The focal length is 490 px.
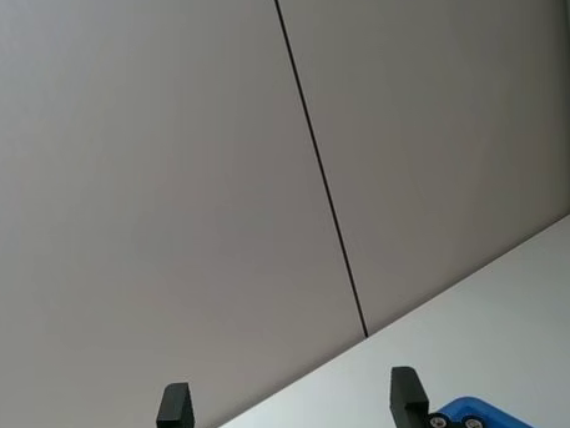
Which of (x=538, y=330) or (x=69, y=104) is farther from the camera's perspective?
(x=538, y=330)

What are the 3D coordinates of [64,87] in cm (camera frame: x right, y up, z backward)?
(-19.1, 10.9, -42.1)

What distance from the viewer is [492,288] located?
24.80 inches

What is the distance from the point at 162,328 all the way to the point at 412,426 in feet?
1.24

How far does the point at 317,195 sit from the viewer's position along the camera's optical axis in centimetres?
55.6

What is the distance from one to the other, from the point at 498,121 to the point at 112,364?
1.875ft

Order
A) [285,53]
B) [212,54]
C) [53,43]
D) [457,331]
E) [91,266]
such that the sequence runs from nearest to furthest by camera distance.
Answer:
1. [53,43]
2. [91,266]
3. [212,54]
4. [285,53]
5. [457,331]

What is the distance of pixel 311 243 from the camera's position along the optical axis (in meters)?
0.56

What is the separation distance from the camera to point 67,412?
453mm

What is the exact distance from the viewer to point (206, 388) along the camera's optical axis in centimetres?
51.9

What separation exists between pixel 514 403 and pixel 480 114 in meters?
0.38

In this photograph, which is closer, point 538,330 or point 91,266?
point 91,266

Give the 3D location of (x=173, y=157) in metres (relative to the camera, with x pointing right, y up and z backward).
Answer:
(-0.107, 0.054, -0.474)

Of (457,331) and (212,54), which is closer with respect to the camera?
(212,54)

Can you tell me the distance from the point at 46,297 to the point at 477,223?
0.55 metres

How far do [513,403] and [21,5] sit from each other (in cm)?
54.3

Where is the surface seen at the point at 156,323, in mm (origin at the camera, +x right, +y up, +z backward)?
(-128, -110, -485)

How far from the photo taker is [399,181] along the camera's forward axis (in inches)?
24.02

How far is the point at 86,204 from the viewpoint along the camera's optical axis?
0.44 m

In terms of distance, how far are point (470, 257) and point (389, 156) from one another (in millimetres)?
206

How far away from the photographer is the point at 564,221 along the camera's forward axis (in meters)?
0.75

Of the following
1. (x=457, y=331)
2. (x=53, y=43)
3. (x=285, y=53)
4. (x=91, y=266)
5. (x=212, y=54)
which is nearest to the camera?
(x=53, y=43)

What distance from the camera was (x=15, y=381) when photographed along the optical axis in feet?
1.40
